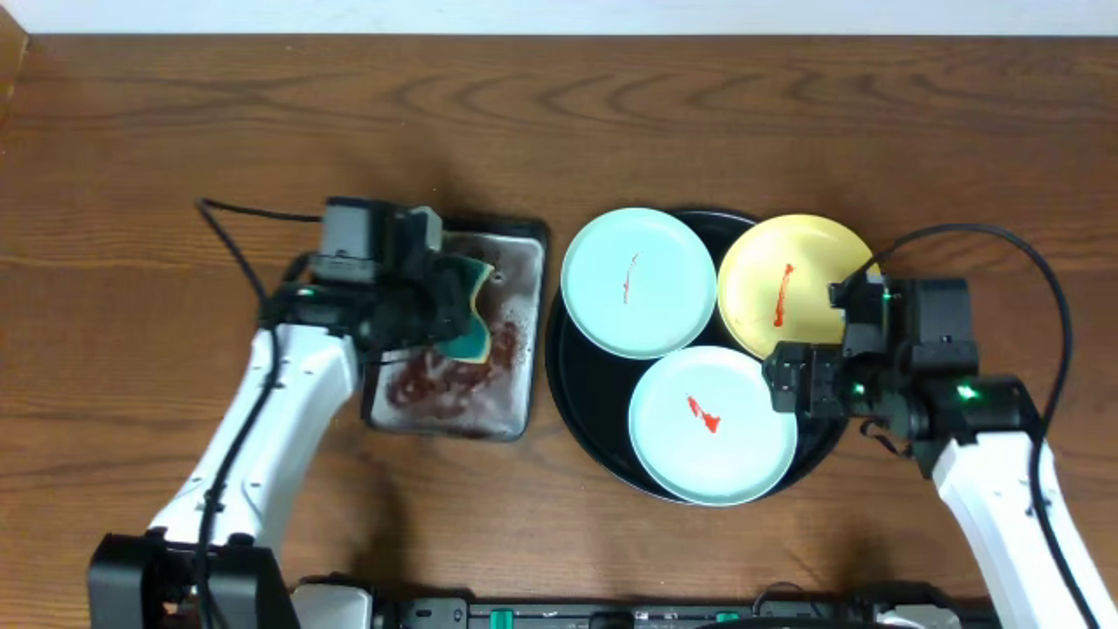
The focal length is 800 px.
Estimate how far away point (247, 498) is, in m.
0.45
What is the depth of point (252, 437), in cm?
48.5
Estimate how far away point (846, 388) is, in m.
0.70
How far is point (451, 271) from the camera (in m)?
0.73
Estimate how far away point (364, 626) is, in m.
0.67
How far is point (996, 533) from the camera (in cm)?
49.5
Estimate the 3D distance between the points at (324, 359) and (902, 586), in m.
0.54
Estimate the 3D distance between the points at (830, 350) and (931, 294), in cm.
13.2
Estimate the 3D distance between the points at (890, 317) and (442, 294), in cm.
38.6
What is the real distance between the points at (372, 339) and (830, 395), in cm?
40.5
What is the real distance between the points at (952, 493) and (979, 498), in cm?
2.8
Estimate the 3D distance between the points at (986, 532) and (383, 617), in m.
0.48
